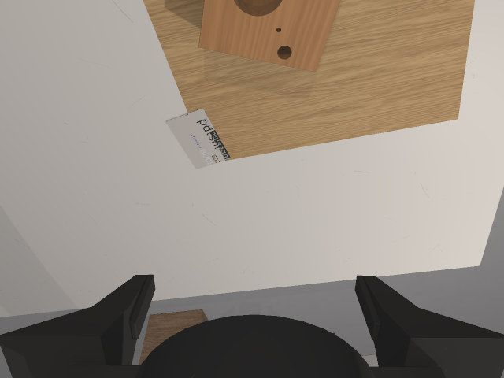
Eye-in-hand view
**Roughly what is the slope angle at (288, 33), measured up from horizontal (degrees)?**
roughly 0 deg

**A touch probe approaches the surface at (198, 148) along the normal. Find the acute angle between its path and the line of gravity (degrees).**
roughly 0 deg

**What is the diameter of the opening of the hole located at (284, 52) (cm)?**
roughly 1.5cm

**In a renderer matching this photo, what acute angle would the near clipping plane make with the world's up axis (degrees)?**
roughly 47 deg

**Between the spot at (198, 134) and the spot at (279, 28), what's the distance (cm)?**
roughly 18.5cm

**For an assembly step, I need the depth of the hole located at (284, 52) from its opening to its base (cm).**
roughly 2.9cm

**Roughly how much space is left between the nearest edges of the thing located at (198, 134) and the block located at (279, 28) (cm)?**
roughly 9.7cm

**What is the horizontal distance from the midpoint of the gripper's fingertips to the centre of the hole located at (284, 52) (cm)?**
roughly 4.1cm

